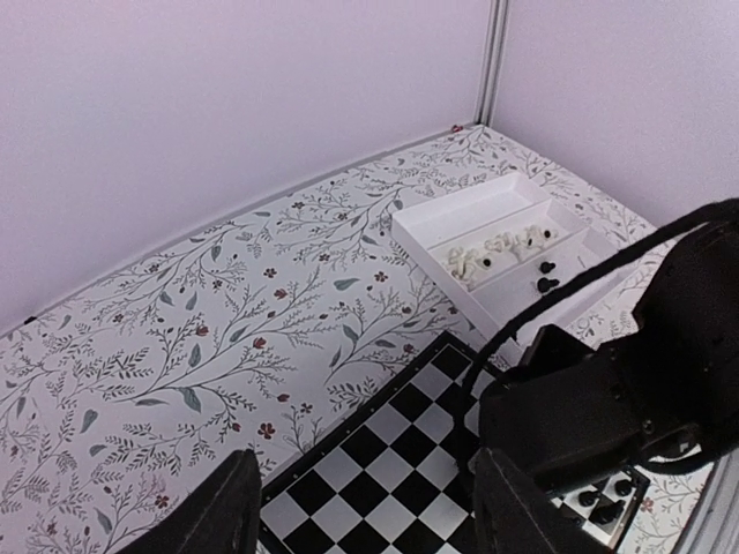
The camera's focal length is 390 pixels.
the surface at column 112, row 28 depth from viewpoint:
33 cm
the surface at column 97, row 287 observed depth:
47 cm
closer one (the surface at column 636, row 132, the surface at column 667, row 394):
The surface at column 667, row 394
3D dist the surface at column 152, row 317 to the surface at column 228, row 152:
26 cm
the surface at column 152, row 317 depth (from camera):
44 cm
